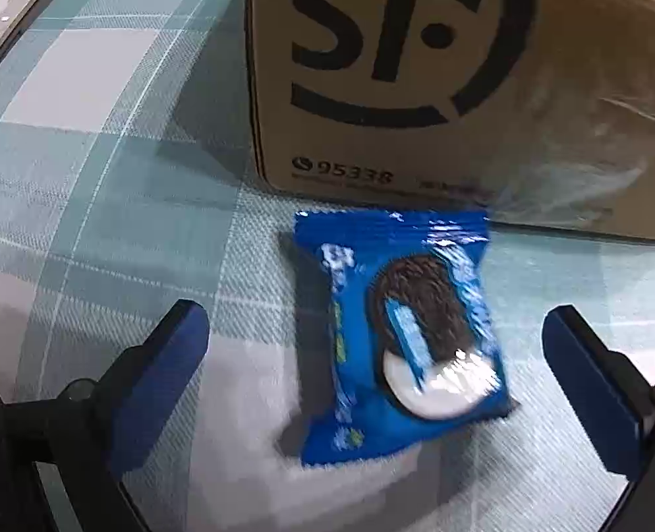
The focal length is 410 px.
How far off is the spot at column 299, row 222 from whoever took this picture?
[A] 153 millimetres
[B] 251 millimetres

[A]

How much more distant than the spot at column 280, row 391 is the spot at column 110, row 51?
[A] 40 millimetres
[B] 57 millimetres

[B]

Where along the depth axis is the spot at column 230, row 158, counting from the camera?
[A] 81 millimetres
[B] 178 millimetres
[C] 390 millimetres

[B]

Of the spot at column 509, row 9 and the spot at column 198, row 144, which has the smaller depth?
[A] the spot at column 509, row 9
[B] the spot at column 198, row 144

[A]

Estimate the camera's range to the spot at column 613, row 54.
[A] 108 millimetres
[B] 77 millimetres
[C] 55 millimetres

[B]

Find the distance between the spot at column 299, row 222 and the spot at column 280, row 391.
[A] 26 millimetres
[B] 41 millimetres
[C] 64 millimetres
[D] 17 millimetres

[C]

